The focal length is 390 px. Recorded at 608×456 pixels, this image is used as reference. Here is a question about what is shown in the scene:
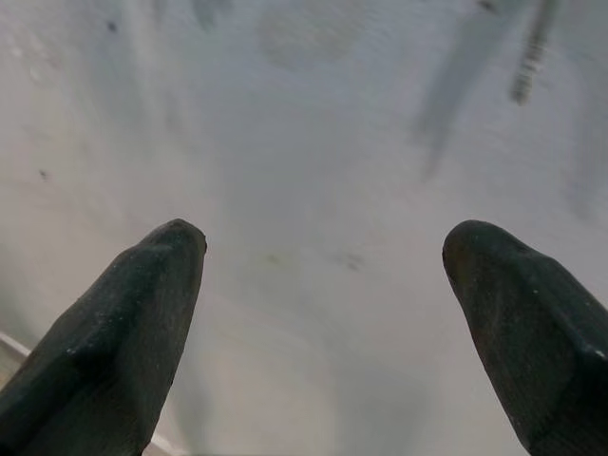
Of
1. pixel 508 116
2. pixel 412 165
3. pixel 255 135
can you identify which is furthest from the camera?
pixel 255 135

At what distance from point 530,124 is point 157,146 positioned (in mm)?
301

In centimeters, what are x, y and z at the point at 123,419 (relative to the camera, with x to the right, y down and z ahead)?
(-2.9, 3.2, 6.2)

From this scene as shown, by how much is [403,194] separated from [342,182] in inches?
1.74

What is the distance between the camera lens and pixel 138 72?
0.326 metres

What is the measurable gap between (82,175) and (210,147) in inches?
8.66

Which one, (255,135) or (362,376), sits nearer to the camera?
(255,135)

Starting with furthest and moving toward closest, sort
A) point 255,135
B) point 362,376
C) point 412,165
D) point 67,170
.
point 67,170 > point 362,376 > point 255,135 > point 412,165

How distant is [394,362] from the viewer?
33.0cm

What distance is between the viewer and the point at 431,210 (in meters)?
0.250

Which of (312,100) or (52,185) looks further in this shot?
(52,185)

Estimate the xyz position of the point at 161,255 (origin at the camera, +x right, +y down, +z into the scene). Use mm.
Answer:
(-28, 6, 77)

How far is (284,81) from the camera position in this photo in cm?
26.1

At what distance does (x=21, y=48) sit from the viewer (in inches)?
15.56

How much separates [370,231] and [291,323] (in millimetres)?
148

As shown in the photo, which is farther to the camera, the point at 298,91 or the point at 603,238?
the point at 298,91

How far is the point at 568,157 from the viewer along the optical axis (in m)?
0.199

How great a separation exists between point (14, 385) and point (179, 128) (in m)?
0.306

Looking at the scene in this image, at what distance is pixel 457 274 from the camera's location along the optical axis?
3.88 inches

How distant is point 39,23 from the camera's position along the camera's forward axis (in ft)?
1.187

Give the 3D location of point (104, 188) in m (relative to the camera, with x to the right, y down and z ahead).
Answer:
(-0.227, -0.040, 0.437)

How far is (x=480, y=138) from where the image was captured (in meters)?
0.216

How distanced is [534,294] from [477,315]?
22 mm
